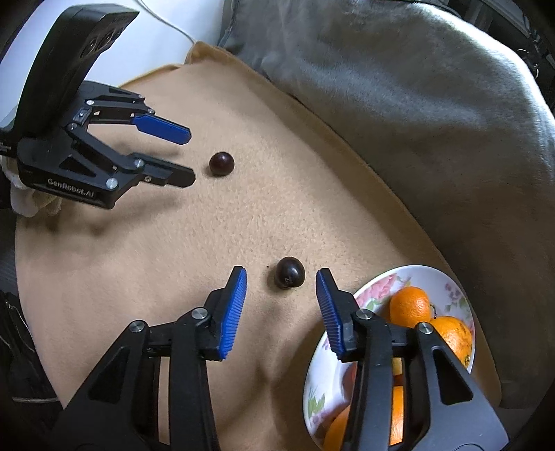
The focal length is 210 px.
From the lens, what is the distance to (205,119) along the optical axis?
0.23 m

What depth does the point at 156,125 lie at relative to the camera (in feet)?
0.51

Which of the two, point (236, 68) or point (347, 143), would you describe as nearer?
point (347, 143)

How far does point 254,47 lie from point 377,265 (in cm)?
33.4

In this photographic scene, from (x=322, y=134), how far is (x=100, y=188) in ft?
0.70

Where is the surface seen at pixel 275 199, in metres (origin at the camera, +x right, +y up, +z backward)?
(-0.003, 0.018, -0.189)

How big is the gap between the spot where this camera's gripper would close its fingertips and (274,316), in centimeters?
3.9

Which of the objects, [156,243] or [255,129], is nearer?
[156,243]

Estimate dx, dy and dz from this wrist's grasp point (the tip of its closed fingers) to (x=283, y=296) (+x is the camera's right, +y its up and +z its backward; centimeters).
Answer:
(0.2, -2.1, -2.5)

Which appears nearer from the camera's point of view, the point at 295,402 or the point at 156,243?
the point at 295,402

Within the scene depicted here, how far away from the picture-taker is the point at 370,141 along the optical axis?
170mm

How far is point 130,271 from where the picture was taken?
14.3 centimetres

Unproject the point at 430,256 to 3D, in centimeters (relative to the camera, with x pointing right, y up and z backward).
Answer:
(14.7, -3.6, -16.7)

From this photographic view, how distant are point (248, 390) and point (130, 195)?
20.0 cm

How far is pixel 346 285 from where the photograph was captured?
162 millimetres

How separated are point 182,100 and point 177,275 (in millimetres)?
232

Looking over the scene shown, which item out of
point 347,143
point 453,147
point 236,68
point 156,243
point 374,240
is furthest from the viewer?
point 236,68

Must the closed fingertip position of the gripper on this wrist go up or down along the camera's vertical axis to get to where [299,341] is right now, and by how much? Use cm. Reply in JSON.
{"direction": "down", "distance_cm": 5.4}

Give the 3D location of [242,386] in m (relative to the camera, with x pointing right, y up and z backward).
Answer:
(-0.026, -0.121, -0.118)

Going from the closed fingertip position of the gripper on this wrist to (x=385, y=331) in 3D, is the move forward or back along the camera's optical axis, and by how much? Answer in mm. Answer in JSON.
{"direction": "back", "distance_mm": 65}

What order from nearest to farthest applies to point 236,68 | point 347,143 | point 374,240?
point 374,240 < point 347,143 < point 236,68

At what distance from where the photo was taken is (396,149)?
15.1 cm

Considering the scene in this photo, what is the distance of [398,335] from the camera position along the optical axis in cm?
6.8

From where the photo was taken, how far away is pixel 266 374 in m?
0.13

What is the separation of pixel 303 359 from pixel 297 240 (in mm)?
96

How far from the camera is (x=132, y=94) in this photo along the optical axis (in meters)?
0.14

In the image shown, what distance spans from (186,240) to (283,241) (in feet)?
0.26
